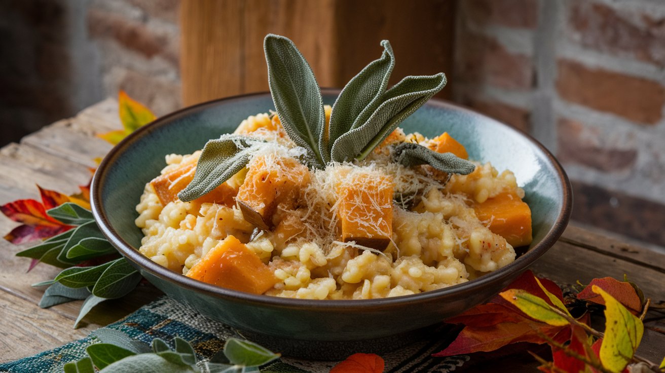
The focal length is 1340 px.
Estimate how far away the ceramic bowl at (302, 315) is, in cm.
74.2
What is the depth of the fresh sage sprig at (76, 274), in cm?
76.1
